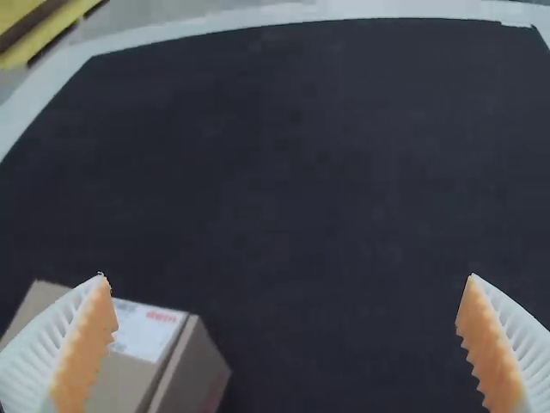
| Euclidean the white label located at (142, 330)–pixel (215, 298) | 5.3 inches. |
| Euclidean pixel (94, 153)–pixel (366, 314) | 20.4 inches. |
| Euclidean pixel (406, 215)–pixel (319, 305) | 5.4 inches. |
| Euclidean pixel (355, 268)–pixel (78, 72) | 36.6 inches. |
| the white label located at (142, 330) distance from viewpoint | 12.5 inches. |
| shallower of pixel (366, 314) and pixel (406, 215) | Pixel (366, 314). |
